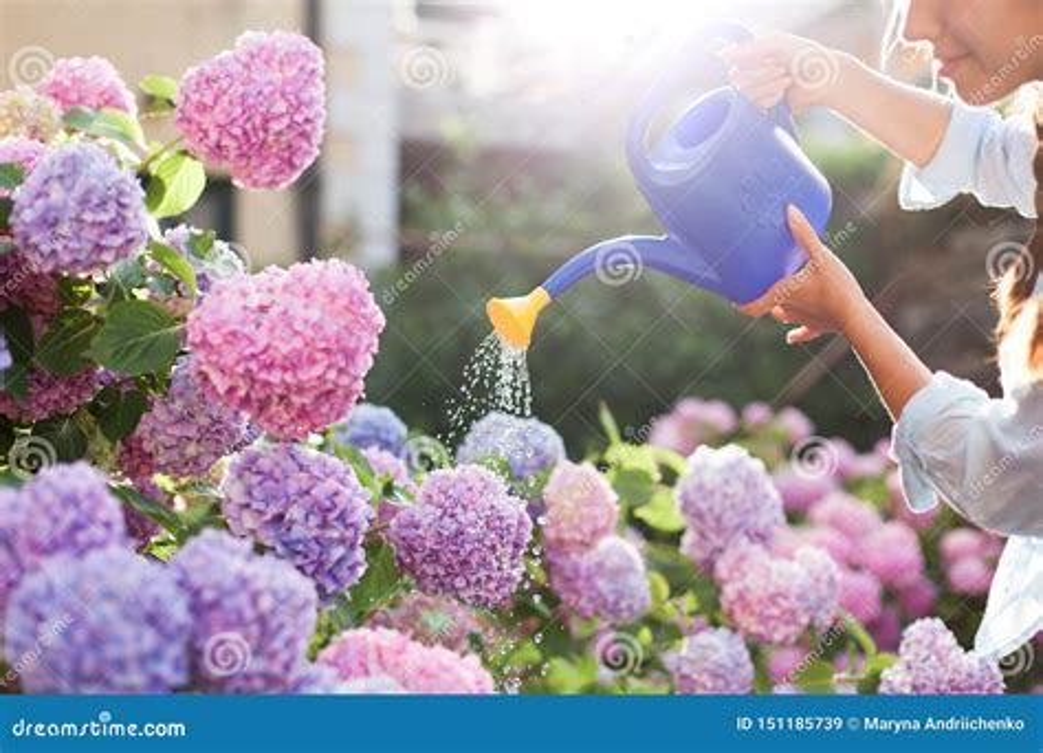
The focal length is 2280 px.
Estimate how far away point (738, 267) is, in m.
2.514
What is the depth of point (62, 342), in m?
2.212
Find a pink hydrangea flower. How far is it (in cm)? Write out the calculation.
Position in the image: (287, 344)
Endpoints: (194, 368), (383, 320)
Apparent size = sqrt((383 - 194)^2 + (368 - 320)^2) = 195 px
Physical size: about 18.2 cm
Distance from the camera = focal length * physical size / apparent size = 2280 * 18.2 / 195 = 212.8 cm
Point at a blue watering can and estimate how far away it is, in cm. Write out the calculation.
Position in the image: (703, 203)
Endpoints: (513, 344), (795, 128)
Apparent size = sqrt((795 - 513)^2 + (344 - 128)^2) = 355 px
Physical size: about 38.9 cm
Distance from the camera = focal length * physical size / apparent size = 2280 * 38.9 / 355 = 249.8 cm
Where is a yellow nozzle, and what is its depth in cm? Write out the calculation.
Position in the image: (518, 315)
Endpoints: (496, 331), (549, 293)
Apparent size = sqrt((549 - 496)^2 + (331 - 293)^2) = 65 px
Physical size: about 7.0 cm
Distance from the camera = focal length * physical size / apparent size = 2280 * 7.0 / 65 = 245.5 cm
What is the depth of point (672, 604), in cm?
295.4
